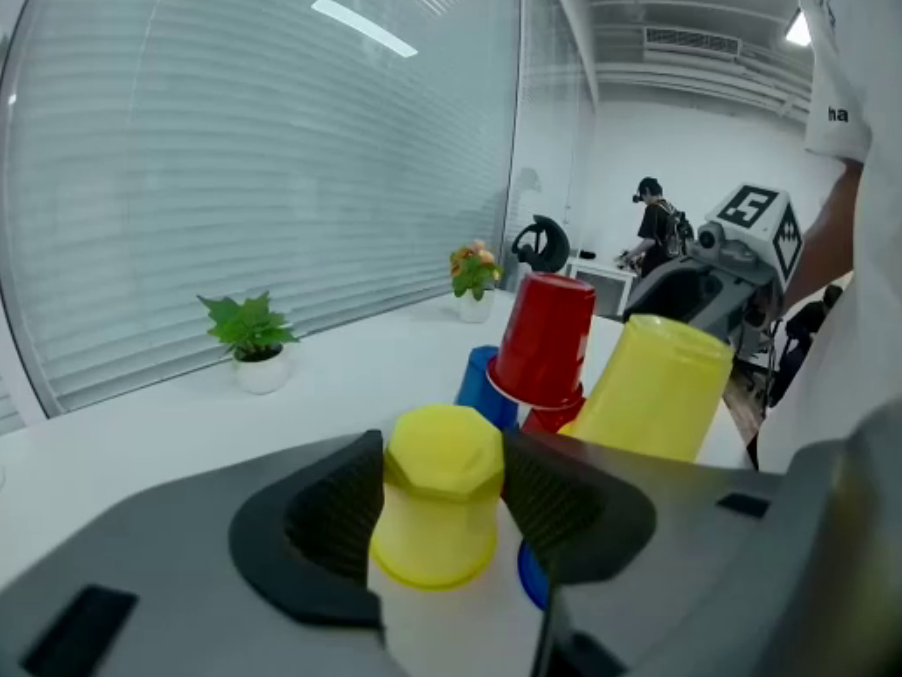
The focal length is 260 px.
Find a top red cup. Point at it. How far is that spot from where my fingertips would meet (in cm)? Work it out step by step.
Where the fingertips would meet: pixel (456, 425), depth: about 11.0 cm
Top red cup: pixel (546, 336), depth: about 14.9 cm
Forward = object depth - fingertip depth = 14.9 - 11.0 = 3.9 cm
Right of the fingertips: about 5.6 cm
Down from the fingertips: about -3.4 cm
Straight-line distance = sqrt(forward^2 + right^2 + down^2) = sqrt(3.9^2 + 5.6^2 + (-3.4)^2) = 7.6 cm
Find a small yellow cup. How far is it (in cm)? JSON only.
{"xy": [439, 492], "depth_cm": 8.2}
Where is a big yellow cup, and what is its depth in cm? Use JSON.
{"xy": [658, 383], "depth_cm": 7.9}
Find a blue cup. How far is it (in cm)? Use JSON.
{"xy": [479, 380], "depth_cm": 21.7}
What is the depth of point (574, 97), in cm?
127.0
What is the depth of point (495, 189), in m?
0.783
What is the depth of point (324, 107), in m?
0.308
